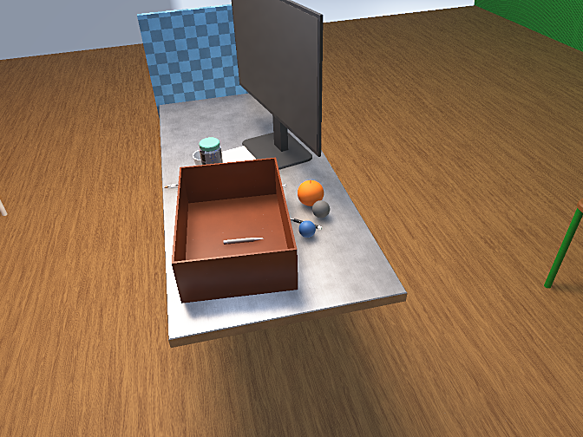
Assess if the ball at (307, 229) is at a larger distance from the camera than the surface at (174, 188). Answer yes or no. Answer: no
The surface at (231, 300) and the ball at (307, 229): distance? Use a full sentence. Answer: Measured point to point, the surface at (231, 300) and the ball at (307, 229) are 1 ft apart.
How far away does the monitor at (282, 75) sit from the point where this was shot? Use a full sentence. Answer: The depth of the monitor at (282, 75) is 4 ft.
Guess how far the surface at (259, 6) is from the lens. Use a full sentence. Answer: Measured from the camera, the surface at (259, 6) is 4 ft away.
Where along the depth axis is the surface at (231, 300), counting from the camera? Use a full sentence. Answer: In camera coordinates, the surface at (231, 300) has a depth of 3 ft.
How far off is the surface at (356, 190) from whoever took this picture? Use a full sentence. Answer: Measured from the camera, the surface at (356, 190) is 9 ft away.
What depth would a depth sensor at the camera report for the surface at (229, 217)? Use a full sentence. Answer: The image puts the surface at (229, 217) at a depth of 4 ft.
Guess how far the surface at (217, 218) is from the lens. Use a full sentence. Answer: The surface at (217, 218) is at a depth of 4 ft.
